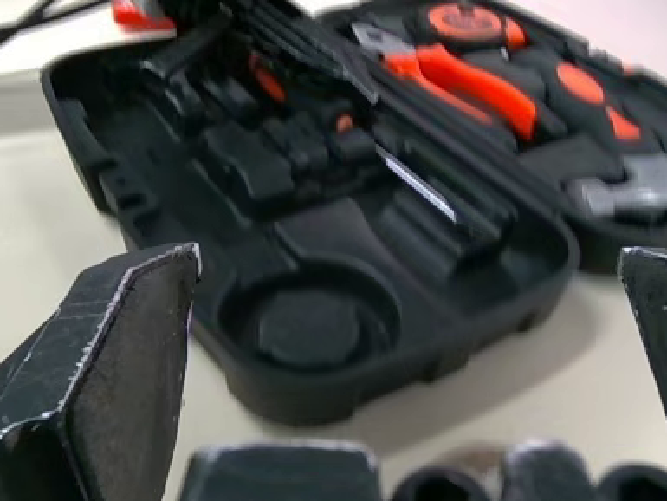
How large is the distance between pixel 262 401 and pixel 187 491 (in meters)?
0.159

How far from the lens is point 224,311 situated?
23.2 centimetres

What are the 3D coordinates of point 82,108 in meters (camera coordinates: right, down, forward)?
(-0.113, -0.065, 0.314)

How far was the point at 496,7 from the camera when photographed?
444 mm

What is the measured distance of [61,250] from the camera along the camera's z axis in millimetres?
277

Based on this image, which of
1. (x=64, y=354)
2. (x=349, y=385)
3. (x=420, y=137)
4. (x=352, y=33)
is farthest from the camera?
(x=352, y=33)

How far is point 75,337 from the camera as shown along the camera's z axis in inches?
2.63

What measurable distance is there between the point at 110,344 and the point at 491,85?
31.6 cm

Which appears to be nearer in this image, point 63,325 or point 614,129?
point 63,325

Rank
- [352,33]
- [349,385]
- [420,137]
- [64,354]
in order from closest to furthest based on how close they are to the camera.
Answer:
[64,354] < [349,385] < [420,137] < [352,33]

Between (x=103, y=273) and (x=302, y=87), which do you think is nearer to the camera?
(x=103, y=273)

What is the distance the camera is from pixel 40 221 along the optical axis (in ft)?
0.953

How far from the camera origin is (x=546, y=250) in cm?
25.9

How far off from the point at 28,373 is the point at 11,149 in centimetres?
30.1

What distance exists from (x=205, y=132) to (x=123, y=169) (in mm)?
61

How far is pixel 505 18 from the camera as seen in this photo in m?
0.427

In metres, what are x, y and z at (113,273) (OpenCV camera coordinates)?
(-0.025, 0.003, 0.080)

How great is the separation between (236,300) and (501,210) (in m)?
0.112

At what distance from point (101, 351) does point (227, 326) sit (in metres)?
0.164

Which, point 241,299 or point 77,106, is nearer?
point 241,299

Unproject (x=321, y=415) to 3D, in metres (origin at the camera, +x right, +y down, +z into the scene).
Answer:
(-0.003, 0.050, 0.208)

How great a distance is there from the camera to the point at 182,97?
0.331 m

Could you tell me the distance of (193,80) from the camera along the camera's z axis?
0.345m
